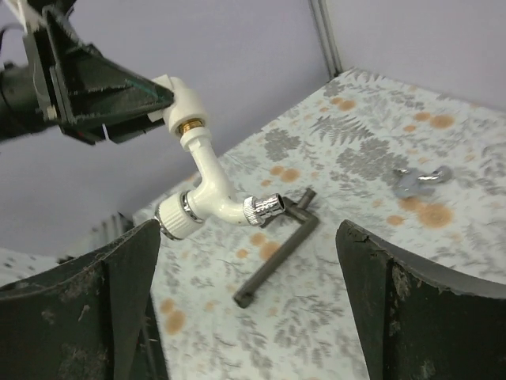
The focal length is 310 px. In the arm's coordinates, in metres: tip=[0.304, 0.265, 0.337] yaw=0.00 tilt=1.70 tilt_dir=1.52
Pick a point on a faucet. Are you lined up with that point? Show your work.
Faucet: pixel (182, 214)
Where the gripper would land if lowered straight down: below the image
Error right in the image ≈ -0.077 m
Error up in the image ≈ 0.076 m
Image right, in the arm's axes = (cos(yaw), sin(yaw)) = (cos(0.00), sin(0.00)) = (1.000, 0.000)
Image up, in the arm's axes = (-sin(yaw), cos(yaw)) = (0.000, 1.000)
Move = error right × image right + error up × image up = -0.077 × (1.000, 0.000) + 0.076 × (0.000, 1.000) = (-0.077, 0.076) m
Target = tip + move = (0.304, 0.265) + (-0.077, 0.076) = (0.227, 0.341) m
Distance to move = √((-0.077)² + 0.076²) = 0.108 m
Lined up (within 0.02 m)? 0.108 ≥ 0.02, so no
